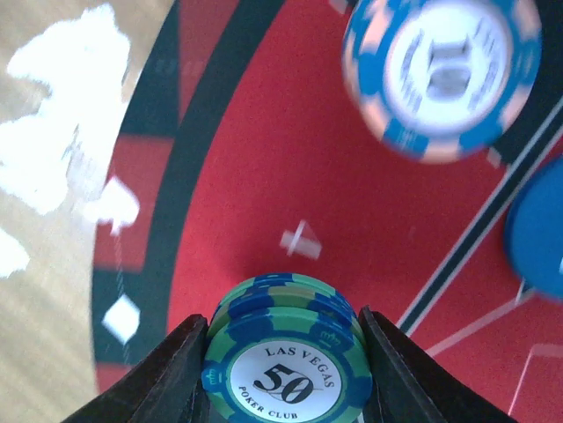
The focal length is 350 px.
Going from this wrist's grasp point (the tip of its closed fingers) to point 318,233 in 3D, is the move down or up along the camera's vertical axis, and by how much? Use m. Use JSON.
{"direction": "up", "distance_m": 0.026}

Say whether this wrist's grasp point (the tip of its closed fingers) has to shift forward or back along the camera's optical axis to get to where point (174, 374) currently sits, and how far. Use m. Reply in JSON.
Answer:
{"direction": "back", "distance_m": 0.028}

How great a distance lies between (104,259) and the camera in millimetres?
114

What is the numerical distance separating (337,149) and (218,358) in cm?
6.3

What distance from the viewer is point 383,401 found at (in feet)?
0.256

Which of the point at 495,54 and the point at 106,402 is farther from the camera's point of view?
the point at 495,54

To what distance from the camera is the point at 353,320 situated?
0.083 m

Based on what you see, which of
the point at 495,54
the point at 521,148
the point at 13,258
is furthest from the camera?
the point at 13,258

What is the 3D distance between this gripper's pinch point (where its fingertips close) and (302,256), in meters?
0.025

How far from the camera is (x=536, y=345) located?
11.7 cm

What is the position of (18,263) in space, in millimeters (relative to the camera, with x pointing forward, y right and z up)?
(118, -92, -17)

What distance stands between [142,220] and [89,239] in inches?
0.82

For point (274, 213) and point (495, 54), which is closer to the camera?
point (495, 54)

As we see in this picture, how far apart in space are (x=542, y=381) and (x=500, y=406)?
0.057 ft

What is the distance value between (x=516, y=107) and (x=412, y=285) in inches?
2.34

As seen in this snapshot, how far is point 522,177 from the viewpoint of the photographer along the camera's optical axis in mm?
100

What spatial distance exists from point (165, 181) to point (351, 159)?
0.056 m

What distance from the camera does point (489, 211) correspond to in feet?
0.338

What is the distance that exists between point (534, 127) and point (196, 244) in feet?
0.343

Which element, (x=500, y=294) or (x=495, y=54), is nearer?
(x=495, y=54)

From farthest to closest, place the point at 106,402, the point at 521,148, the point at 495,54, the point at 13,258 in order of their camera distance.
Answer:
the point at 13,258 → the point at 521,148 → the point at 495,54 → the point at 106,402

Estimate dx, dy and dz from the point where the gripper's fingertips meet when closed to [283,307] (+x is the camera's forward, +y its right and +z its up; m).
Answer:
(-0.019, 0.000, 0.012)

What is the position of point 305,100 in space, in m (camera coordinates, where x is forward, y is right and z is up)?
(0.095, 0.006, 0.031)

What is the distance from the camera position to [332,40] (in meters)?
0.091

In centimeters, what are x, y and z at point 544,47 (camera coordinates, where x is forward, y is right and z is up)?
(8.9, 6.8, 4.3)

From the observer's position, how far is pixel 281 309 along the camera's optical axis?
2.98 inches

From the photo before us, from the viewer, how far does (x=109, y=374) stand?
0.128 metres
